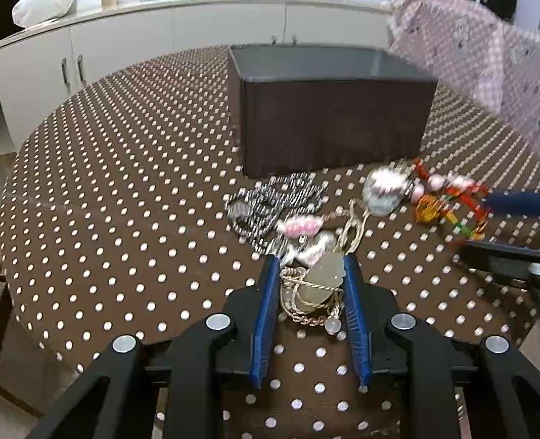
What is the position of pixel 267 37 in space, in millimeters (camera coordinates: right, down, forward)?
(-24, -592, 901)

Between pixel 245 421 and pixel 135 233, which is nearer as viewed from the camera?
pixel 245 421

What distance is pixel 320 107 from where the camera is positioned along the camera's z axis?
177mm

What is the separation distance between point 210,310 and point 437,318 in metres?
0.104

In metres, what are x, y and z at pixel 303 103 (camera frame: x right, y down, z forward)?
(0.018, -0.067, 0.173)

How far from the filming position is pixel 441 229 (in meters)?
0.171

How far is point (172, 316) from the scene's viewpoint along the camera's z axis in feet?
0.425

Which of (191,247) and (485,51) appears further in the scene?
(485,51)

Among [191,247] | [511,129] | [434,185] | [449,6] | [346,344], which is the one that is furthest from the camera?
[449,6]

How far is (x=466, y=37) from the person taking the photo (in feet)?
2.173

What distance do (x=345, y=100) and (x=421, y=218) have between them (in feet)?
0.285

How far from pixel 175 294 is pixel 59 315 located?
2.50 inches

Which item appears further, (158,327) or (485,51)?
(485,51)

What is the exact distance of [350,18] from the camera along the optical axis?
0.886 metres

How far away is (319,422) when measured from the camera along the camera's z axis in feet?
0.317

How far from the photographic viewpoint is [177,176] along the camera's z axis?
0.665 ft

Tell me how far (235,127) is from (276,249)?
0.102 m

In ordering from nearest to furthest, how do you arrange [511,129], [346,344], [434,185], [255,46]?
[346,344] → [434,185] → [255,46] → [511,129]

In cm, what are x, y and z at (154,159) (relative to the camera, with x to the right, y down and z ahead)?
(-8.6, -4.2, 21.7)

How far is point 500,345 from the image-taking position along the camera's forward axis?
59mm

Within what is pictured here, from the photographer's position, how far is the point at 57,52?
0.770 m

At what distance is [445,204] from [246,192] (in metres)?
0.131

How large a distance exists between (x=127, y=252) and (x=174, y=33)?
940mm
